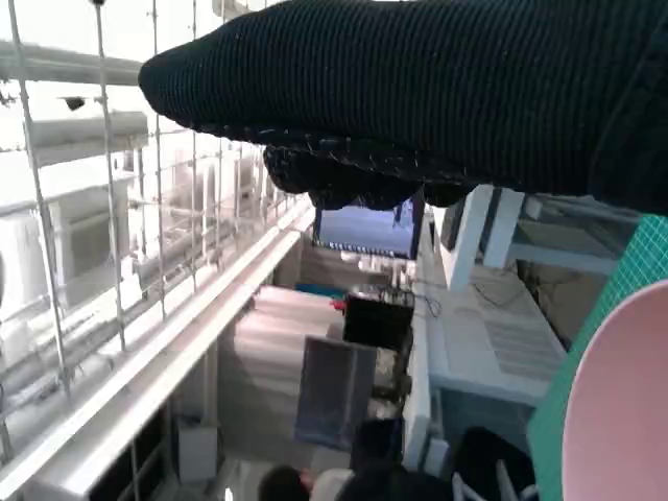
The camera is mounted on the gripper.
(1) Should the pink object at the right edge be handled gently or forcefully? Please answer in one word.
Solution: Gently
(2) How far is the glove located at (418, 94) from where the picture was taken?
Solution: About 63 mm
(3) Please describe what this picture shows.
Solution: The picture shows a sideways view of a cluttered indoor workspace with a metal grid on the left, a lit monitor in the background, a dark ribbed fabric form across the top, and pink and green surfaces at the right edge.
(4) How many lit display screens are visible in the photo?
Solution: There is one lit display screen visible.
(5) Between point (618, 472) and point (440, 84), which is further from where the shot was taken?
Solution: Point (618, 472)
